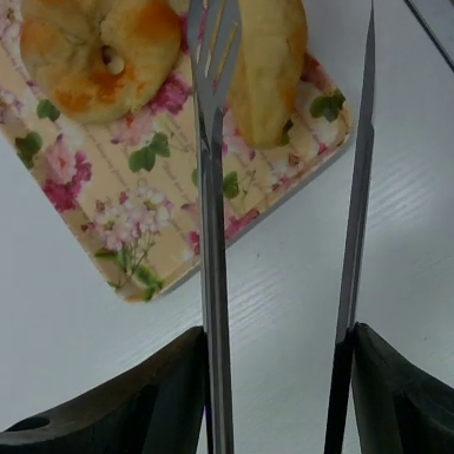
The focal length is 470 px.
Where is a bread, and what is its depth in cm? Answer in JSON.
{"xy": [93, 85], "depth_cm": 32.0}
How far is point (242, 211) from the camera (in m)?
0.332
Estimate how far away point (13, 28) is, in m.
0.351
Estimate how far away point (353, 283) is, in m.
0.325
